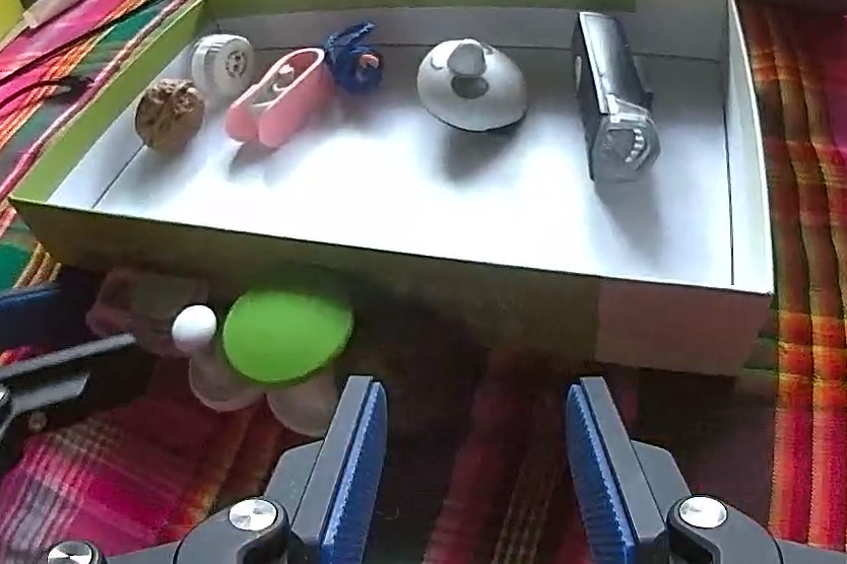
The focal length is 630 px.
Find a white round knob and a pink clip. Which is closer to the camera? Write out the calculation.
White round knob: pixel (195, 325), depth ≈ 14.2 cm
Pink clip: pixel (297, 86), depth ≈ 23.0 cm
Compare the depths: 14.2 < 23.0
Closer: white round knob
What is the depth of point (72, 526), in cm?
13.8
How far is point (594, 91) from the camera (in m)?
0.187
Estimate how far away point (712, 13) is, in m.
0.219
